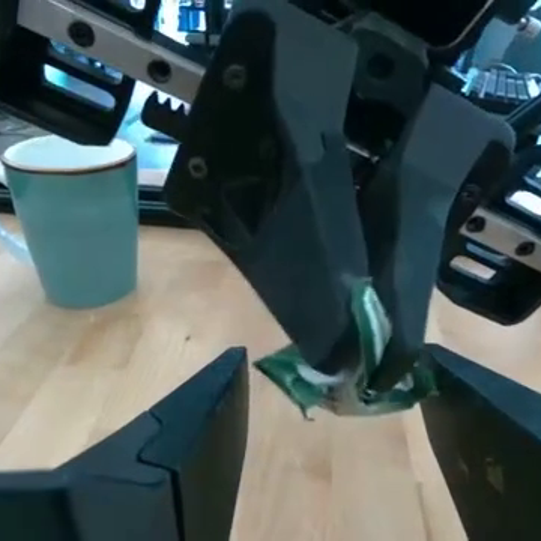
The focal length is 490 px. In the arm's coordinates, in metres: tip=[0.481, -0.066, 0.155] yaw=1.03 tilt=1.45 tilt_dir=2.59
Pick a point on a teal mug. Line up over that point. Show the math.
Teal mug: at (68, 181)
Spot straight below the gripper: (330, 360)
Offset right in the picture ≈ -0.157 m
Offset up in the picture ≈ 0.238 m
Picture right, in the arm's axes = (cos(yaw), sin(yaw)) = (cos(1.03), sin(1.03)) = (0.515, 0.857)
Picture up, in the arm's axes = (-sin(yaw), cos(yaw)) = (-0.857, 0.515)
Move = offset right × picture right + offset up × picture up = -0.157 × (0.515, 0.857) + 0.238 × (-0.857, 0.515) = (-0.285, -0.012) m
New position = tip + move = (0.481, -0.066) + (-0.285, -0.012) = (0.196, -0.078) m
Distance to move = √((-0.285)² + (-0.012)²) = 0.285 m
Lined up to begin with (within 0.02 m)? 0.285 ≥ 0.02, so no
